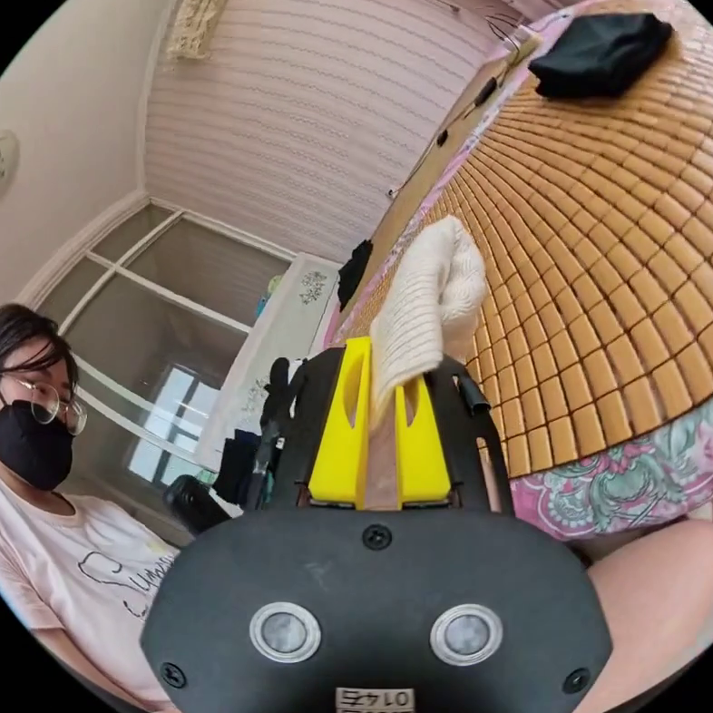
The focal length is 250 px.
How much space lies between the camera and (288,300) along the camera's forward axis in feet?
6.618

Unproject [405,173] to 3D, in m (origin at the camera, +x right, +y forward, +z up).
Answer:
(0.356, 1.659, 1.429)

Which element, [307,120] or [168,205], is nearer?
[307,120]

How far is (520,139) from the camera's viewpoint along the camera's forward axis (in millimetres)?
361

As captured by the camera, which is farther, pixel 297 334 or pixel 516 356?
pixel 297 334

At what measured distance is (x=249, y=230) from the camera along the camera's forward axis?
222.1 cm

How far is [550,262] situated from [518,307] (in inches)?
2.95

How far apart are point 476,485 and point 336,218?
2369 mm

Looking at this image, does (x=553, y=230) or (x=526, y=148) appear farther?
(x=526, y=148)

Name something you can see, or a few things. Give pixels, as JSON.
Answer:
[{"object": "flowered sheet", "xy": [668, 455]}, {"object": "folded black garment", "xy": [600, 52]}, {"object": "bamboo mat", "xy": [649, 256]}, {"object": "sweater", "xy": [427, 301]}]

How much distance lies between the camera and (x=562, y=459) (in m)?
0.175

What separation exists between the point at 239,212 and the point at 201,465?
2131mm

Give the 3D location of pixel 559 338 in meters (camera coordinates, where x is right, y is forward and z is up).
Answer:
(0.215, 0.217, 0.015)

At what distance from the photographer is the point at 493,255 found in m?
0.374

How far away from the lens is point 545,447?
197 millimetres

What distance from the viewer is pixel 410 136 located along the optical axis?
4.654ft

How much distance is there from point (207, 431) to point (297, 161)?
6.740 ft

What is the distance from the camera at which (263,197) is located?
1.926 meters
